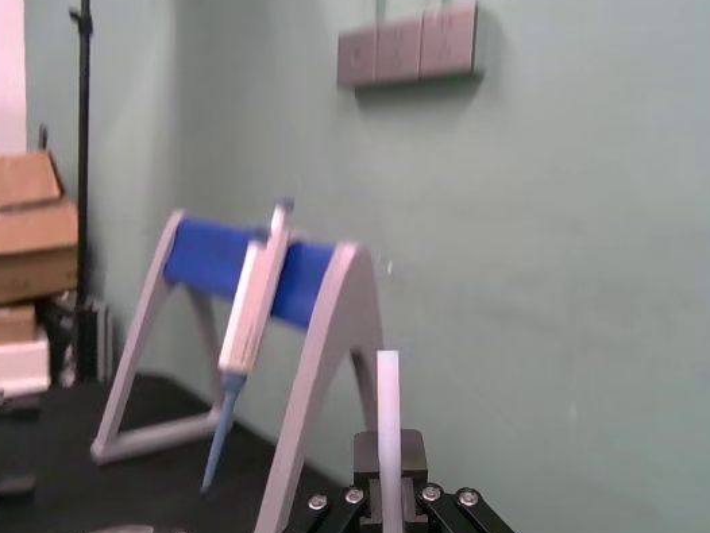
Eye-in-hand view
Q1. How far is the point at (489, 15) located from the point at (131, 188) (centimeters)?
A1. 118.6 centimeters

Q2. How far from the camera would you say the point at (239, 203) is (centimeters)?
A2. 115.4 centimeters

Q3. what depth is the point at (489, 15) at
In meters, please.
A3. 0.710 meters

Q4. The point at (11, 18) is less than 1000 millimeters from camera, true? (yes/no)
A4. no

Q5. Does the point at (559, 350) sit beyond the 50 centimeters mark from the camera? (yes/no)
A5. yes

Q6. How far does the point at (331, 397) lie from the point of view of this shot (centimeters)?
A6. 95.8 centimeters

